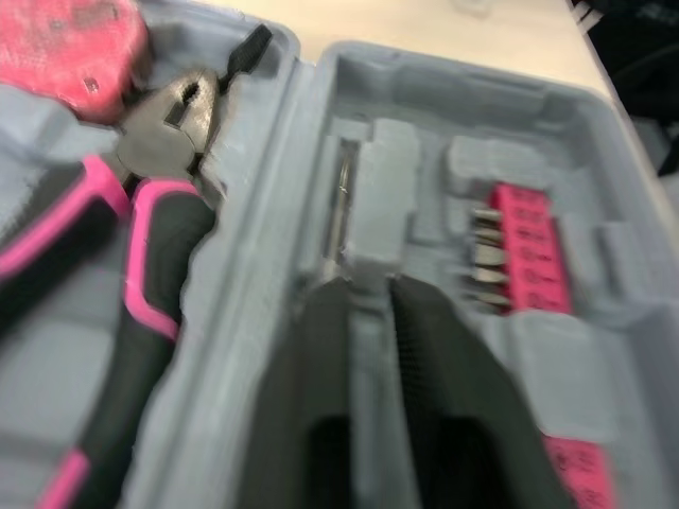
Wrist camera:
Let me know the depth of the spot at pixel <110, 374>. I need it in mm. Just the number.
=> 91
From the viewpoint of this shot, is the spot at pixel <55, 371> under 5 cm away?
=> no
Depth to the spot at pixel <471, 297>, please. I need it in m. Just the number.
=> 0.119
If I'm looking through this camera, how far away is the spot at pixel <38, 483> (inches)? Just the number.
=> 3.2
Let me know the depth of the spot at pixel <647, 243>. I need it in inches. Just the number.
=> 5.1
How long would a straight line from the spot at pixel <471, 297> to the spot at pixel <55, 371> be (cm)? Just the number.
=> 10.6
